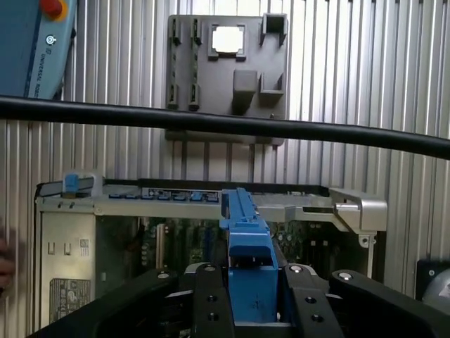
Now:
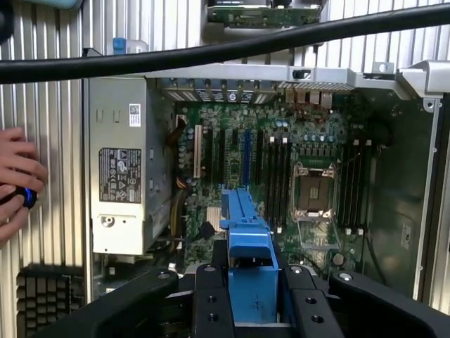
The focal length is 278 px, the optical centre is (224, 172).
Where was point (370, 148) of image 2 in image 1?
[328, 247]
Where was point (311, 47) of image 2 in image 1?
[270, 147]
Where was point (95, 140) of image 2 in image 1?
[47, 271]
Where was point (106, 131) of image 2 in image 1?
[57, 262]
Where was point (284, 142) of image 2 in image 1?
hidden
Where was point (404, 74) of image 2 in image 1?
[340, 212]
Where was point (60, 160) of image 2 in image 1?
[28, 251]
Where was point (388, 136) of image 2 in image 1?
[340, 243]
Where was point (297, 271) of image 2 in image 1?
on the gripper
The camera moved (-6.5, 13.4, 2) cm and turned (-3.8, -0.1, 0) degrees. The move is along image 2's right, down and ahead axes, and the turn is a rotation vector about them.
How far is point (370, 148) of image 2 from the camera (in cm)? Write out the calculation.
In image 1: (328, 247)
Lens distortion: small
Corrected for the turn = (328, 247) rotated by (3.8, 0.1, 0) degrees = (327, 228)
Parallax in y = 228 - 148 = 80 px
Pixels from centre = 228 - 172 = 56 px
Depth = (focal length * move down - pixels from centre * move ahead) / parallax = (278 * 13.4 - 56 * 2) / 80 = (3725.2 - 112) / 80 = 3613.2 / 80 = 45.2 cm
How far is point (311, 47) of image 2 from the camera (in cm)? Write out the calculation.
In image 1: (270, 147)
Lens distortion: small
Corrected for the turn = (270, 147) rotated by (3.8, 0.1, 0) degrees = (271, 128)
Parallax in y = 128 - 47 = 81 px
Pixels from centre = 128 - 172 = -44 px
Depth = (focal length * move down - pixels from centre * move ahead) / parallax = (278 * 13.4 - (-44) * 2) / 81 = (3725.2 - (-88)) / 81 = 3813.2 / 81 = 47.1 cm
